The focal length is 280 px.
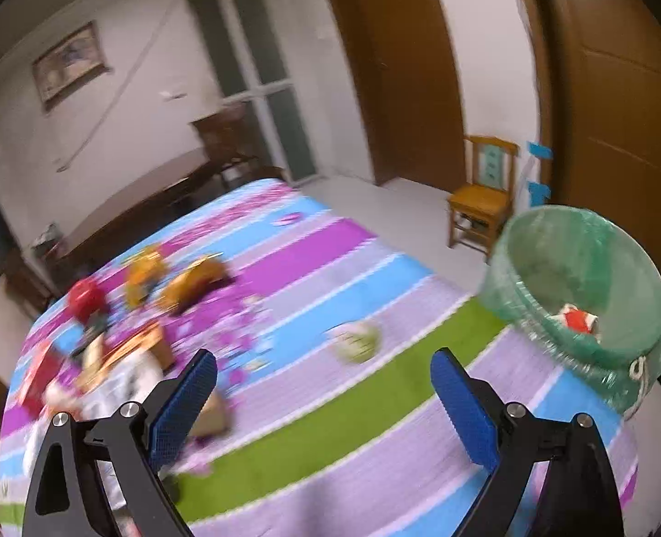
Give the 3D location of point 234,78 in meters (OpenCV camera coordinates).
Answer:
(-0.710, -1.431, 1.657)

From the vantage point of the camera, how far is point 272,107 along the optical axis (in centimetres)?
192.7

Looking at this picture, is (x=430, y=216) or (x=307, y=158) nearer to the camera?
(x=430, y=216)

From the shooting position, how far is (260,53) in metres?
1.648

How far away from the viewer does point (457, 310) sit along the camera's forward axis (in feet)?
0.668

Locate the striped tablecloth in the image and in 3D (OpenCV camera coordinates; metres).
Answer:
[324, 418], at (-0.003, 0.094, 0.158)

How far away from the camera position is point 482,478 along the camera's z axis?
102 mm

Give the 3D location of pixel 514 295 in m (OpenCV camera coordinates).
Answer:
(0.171, 0.024, 0.218)

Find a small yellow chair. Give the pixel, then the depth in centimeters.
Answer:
[484, 199], 107.6 centimeters

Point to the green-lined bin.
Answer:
[585, 258]

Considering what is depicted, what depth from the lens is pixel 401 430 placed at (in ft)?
0.463

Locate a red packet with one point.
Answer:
[576,317]

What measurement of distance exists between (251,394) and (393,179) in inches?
80.96

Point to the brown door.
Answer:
(621, 98)

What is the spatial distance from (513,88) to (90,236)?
1.768 m

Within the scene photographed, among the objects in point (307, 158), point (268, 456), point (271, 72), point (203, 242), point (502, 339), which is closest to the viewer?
point (268, 456)

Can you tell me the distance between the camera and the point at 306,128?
6.963ft

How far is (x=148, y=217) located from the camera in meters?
0.871

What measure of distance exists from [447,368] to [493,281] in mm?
206

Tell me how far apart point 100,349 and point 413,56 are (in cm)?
181.4

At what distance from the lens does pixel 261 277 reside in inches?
11.59

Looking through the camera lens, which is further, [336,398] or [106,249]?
[106,249]
